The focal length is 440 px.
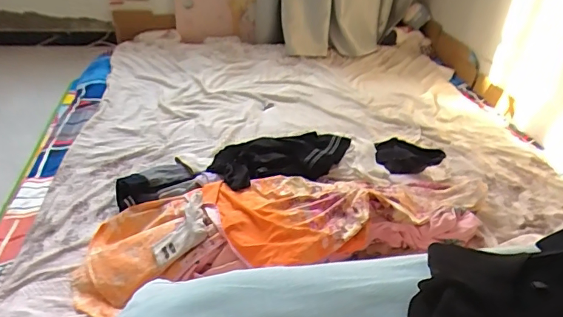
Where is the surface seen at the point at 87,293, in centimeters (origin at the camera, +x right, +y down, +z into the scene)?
(-43.8, 30.5, 99.8)

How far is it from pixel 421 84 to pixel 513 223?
0.834m

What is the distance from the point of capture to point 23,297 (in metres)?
0.985

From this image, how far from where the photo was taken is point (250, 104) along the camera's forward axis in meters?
1.797

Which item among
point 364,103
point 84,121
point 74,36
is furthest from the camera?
point 74,36

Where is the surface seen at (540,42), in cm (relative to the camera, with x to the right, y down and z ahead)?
(104.5, -46.6, 177.9)

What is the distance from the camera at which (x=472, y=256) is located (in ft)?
1.674

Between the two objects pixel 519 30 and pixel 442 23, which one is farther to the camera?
pixel 442 23

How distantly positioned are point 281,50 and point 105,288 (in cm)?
176.6

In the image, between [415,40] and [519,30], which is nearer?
[519,30]

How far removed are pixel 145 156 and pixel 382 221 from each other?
856 millimetres

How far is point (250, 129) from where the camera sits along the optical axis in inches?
67.19

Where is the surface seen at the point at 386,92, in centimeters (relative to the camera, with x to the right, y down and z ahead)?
(43.5, -27.2, 182.6)

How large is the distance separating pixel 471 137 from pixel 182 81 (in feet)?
4.056

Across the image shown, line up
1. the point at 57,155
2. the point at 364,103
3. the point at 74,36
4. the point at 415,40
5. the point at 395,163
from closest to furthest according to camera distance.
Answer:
the point at 395,163, the point at 57,155, the point at 364,103, the point at 74,36, the point at 415,40

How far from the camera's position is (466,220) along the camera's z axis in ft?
3.748

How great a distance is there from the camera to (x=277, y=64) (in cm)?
218.1

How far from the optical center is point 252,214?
1018 mm

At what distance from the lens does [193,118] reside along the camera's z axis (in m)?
1.731

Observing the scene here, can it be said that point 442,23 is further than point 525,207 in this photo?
Yes

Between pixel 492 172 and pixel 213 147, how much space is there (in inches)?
37.78

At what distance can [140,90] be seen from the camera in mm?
1929

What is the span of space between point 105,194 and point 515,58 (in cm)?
170.4
